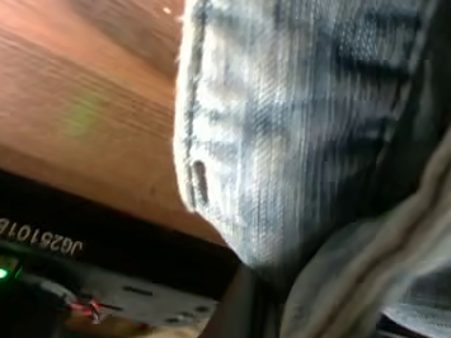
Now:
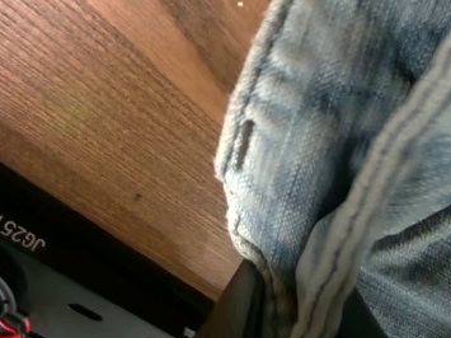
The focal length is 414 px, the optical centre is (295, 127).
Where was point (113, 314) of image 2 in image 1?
[161, 290]
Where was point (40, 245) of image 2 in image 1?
[77, 248]
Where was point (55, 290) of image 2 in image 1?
[101, 282]
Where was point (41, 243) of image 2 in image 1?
[78, 245]
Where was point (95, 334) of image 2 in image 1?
[152, 307]
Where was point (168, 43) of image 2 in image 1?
[115, 60]
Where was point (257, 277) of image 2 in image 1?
on the gripper
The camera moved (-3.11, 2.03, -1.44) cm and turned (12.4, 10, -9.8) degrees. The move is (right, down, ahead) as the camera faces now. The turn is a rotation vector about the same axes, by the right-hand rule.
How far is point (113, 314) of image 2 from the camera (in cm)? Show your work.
In image 1: (161, 290)
Lens distortion: small
With the camera's turn undone = (161, 290) rotated by (-12.4, -10, 9.8) degrees = (12, 387)
Parallax in x = 12 - 113 = -101 px
Pixels from centre = 12 - 295 = -283 px
Depth = (focal length · move right - pixels from centre · move ahead) / parallax = (414 · (-3.11) - (-283) · (-1.44)) / (-101) = (-1287.54 - 407.52) / (-101) = -1695.06 / (-101) = 16.8 cm
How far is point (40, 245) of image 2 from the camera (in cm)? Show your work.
In image 1: (77, 248)
Lens distortion: small
With the camera's turn undone = (77, 248) rotated by (-12.4, -10, 9.8) degrees = (-83, 320)
Parallax in x = -83 - 40 = -123 px
Pixels from centre = -83 - 295 = -378 px
Depth = (focal length · move right - pixels from centre · move ahead) / parallax = (414 · (-3.11) - (-378) · (-1.44)) / (-123) = (-1287.54 - 544.32) / (-123) = -1831.86 / (-123) = 14.9 cm
